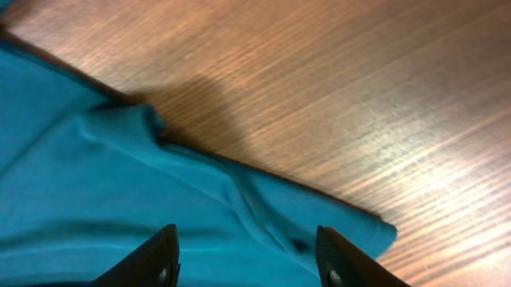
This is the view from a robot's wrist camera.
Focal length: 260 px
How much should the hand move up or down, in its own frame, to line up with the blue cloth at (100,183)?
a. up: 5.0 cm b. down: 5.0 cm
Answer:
b
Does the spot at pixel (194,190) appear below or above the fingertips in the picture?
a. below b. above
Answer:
b
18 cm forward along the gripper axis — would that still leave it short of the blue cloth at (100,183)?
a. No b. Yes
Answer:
a
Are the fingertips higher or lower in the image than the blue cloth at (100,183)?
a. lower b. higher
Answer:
a
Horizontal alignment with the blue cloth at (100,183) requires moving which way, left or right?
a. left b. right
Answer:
a
